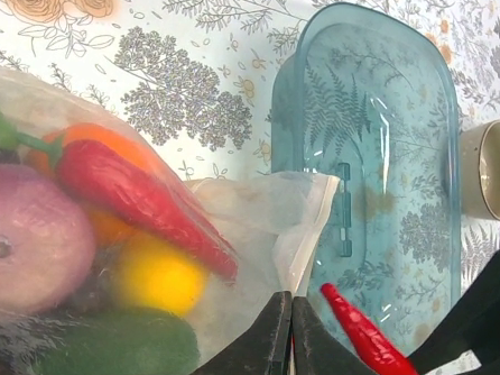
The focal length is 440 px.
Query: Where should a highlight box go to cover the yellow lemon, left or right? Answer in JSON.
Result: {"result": "left"}
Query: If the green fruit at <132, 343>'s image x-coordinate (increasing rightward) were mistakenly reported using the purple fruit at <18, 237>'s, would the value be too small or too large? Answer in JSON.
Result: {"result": "too small"}
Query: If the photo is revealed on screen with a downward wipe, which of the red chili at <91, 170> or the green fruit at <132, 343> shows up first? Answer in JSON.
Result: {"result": "the red chili"}
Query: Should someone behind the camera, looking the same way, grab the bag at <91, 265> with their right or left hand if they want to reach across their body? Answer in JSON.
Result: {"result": "right"}
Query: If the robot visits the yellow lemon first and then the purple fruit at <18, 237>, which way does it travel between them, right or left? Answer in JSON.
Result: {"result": "left"}
